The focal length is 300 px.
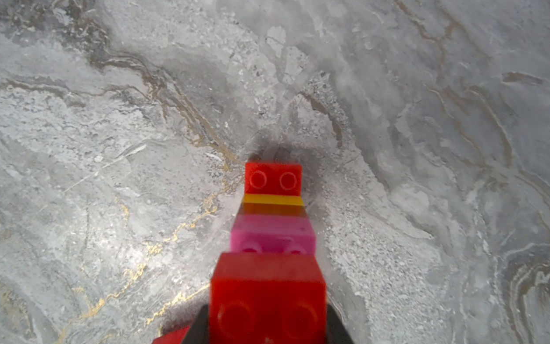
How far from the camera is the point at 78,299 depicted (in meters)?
0.192

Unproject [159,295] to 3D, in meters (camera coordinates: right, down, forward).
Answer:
(-0.075, 0.073, 0.192)

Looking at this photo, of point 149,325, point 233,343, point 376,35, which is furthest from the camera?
point 149,325

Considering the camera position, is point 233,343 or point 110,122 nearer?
point 233,343

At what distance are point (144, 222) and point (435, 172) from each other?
0.184 meters

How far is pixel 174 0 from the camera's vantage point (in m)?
0.169

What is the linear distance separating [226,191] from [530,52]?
0.202 m

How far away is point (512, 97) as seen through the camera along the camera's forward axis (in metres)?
0.181

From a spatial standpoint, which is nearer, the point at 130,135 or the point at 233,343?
the point at 233,343

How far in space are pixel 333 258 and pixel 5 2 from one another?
24.6 centimetres

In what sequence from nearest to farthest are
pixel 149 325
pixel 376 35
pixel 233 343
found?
1. pixel 233 343
2. pixel 376 35
3. pixel 149 325

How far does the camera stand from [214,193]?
18.4 cm

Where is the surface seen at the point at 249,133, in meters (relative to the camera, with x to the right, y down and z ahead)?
(-0.016, -0.022, 0.180)

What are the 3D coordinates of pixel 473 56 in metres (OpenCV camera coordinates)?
(0.120, -0.065, 0.178)

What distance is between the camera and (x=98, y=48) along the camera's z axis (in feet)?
0.562

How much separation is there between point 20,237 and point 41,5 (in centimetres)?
13.4

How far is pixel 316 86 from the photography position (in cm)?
17.7

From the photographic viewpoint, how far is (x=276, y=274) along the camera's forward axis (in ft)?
0.280

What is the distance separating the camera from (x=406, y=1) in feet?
0.566

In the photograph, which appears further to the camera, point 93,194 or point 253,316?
point 93,194

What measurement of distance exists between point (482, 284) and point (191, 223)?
7.47 inches

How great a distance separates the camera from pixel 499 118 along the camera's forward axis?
0.183 metres

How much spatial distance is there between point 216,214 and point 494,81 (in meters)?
0.187
